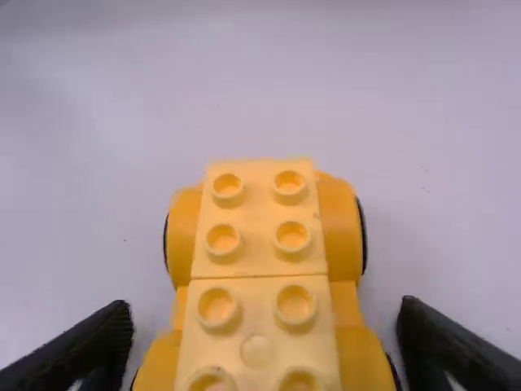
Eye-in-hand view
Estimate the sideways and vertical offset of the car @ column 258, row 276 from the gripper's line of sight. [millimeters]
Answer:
left: 1; up: 25
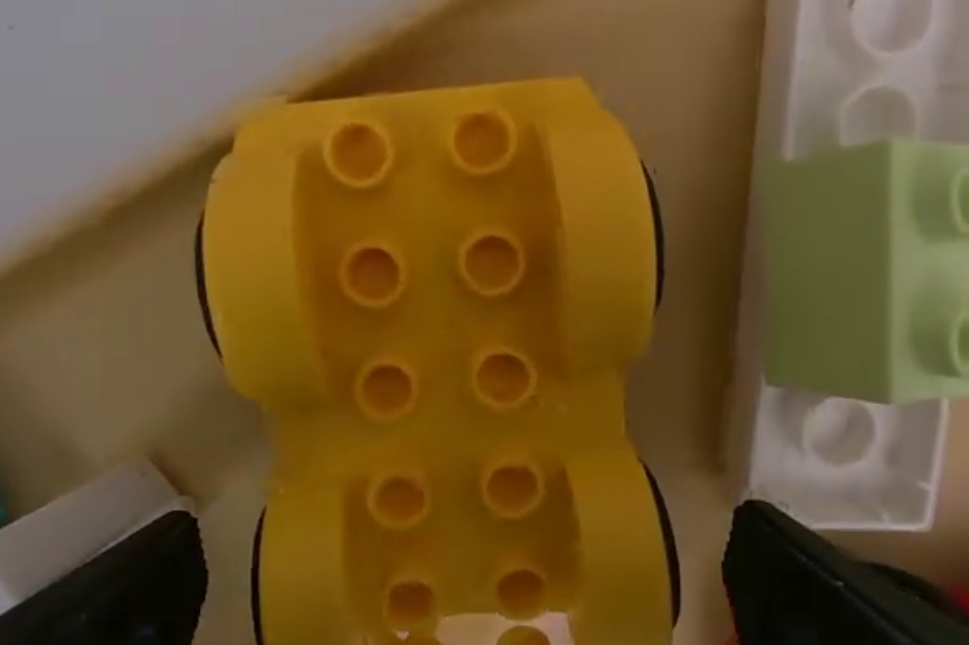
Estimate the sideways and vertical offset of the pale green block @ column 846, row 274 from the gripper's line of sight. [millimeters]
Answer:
right: 53; up: 39
